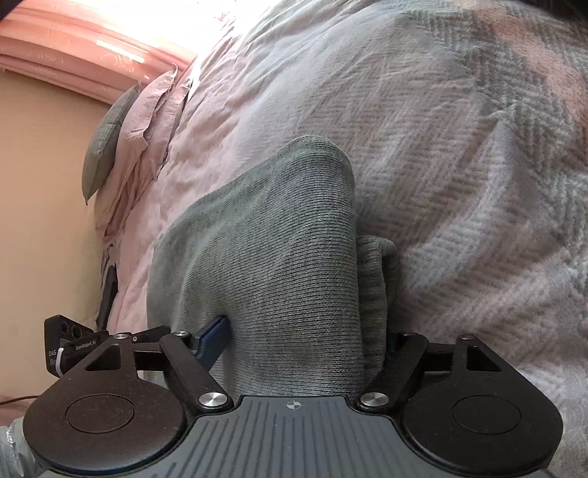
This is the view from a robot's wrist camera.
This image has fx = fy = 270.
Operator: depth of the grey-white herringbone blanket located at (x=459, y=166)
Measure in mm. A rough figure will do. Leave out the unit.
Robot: 117
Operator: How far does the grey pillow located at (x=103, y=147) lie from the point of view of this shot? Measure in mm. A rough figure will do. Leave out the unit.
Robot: 728
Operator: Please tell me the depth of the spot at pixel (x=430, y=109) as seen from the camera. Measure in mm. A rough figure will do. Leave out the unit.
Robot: 133
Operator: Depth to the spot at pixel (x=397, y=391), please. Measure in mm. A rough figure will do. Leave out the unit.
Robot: 60
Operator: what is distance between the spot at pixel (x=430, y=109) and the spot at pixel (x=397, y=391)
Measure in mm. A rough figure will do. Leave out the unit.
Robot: 153
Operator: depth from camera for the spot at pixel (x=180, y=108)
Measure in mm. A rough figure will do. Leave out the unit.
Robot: 829
